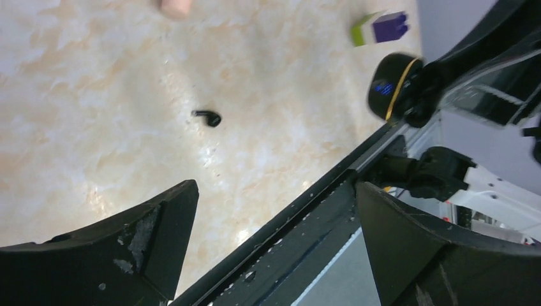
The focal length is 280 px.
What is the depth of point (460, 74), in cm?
20.3
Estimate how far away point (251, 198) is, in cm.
37.1
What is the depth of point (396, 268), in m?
0.096
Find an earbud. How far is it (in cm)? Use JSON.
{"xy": [213, 117], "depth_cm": 31.3}
